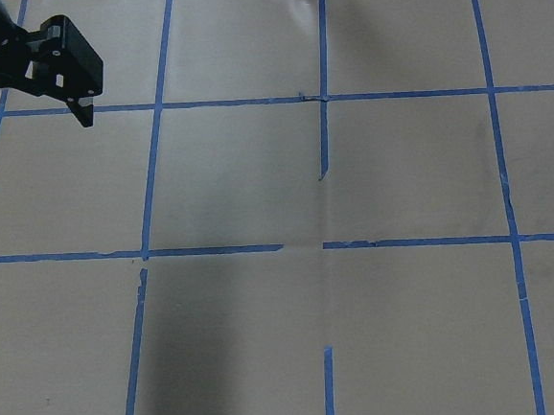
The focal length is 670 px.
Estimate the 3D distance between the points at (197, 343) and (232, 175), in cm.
24.6
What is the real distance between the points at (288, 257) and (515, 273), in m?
0.29
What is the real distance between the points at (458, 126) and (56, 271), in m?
0.59
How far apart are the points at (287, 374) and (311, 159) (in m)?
0.31
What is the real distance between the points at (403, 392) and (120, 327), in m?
0.36
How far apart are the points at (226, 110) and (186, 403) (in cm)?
43.1
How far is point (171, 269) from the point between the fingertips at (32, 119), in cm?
36.5
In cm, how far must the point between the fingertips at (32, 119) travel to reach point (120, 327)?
37.2
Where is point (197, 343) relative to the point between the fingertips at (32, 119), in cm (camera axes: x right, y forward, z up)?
8.4, 29.5, -22.0
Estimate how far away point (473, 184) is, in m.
0.91
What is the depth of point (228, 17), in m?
1.05
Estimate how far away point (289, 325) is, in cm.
84.1
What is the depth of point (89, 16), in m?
1.08
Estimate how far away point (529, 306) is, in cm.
83.4
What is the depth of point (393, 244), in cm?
87.7
